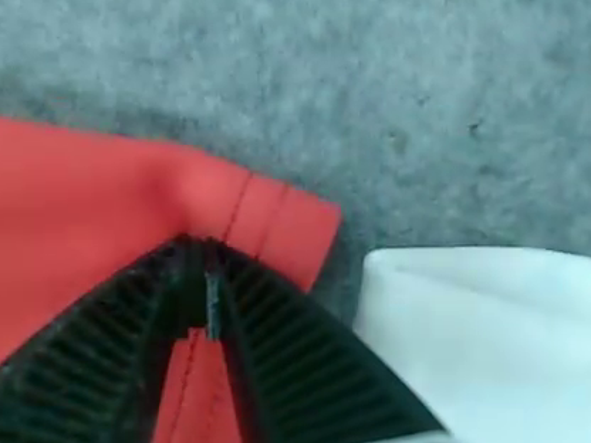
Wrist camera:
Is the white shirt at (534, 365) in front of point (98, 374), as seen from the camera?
nope
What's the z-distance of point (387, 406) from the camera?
I'd estimate 9.3cm.
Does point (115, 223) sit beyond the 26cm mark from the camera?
nope
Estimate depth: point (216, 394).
Approximately 12.9cm.
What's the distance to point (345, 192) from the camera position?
Close to 12.5cm.
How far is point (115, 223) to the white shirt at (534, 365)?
Roughly 8.5cm.
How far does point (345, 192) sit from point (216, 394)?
About 4.7cm, straight-line.
